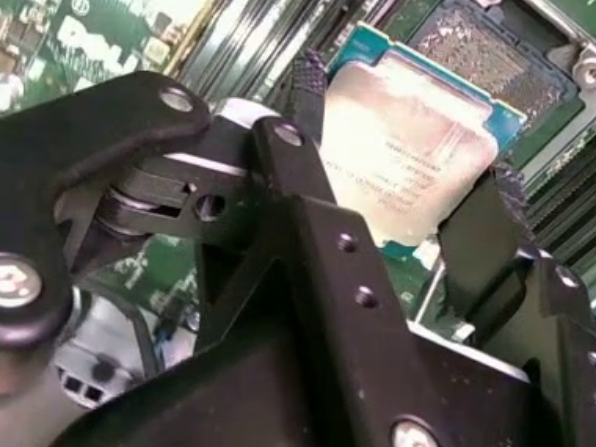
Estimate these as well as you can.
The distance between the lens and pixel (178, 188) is 10.3 centimeters.
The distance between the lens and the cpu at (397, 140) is 14.1 centimeters.
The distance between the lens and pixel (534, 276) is 11.7 centimeters.
